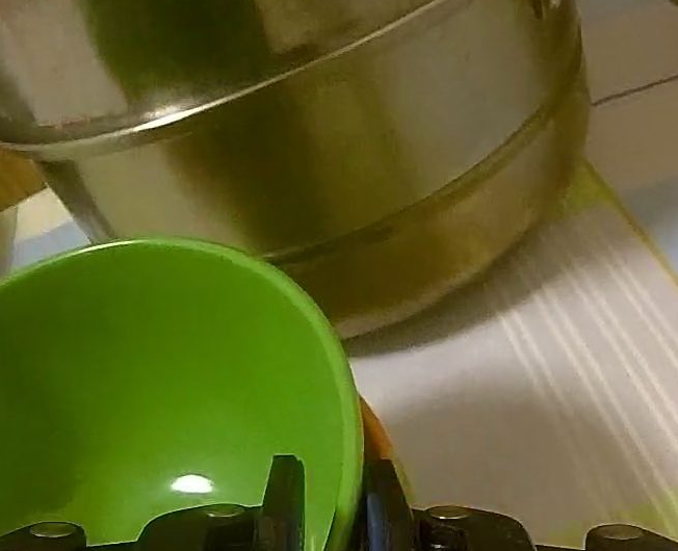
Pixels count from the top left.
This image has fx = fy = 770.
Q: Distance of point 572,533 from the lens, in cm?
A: Approximately 24.7 cm.
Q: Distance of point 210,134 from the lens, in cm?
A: Approximately 24.4 cm.
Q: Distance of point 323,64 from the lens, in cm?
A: Approximately 22.7 cm.
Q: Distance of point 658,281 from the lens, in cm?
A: Approximately 30.5 cm.
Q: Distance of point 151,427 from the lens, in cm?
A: Approximately 19.9 cm.
